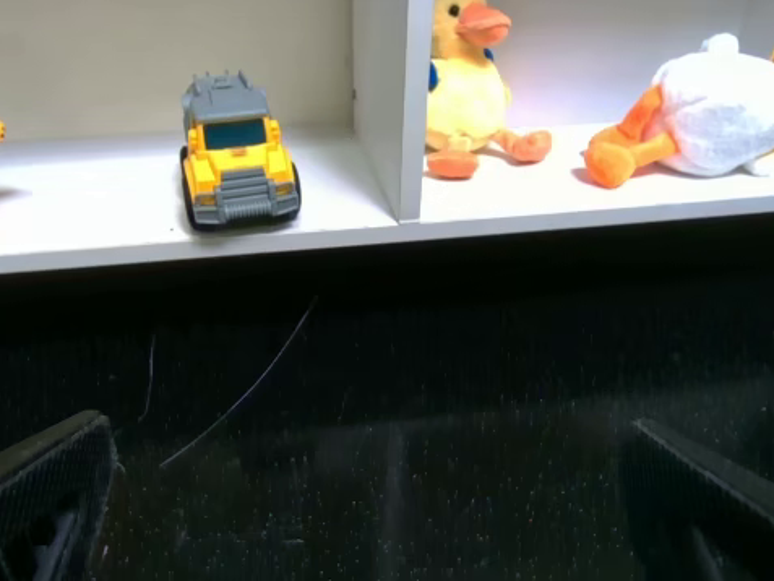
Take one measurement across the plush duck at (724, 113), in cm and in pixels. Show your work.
True span ≈ 8.7 cm
Edges: (717, 36), (730, 170)
Span in pixels = √((730 - 717)² + (170 - 36)²) = 135 px
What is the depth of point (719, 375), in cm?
31.8
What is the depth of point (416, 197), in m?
0.29
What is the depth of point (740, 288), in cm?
39.3
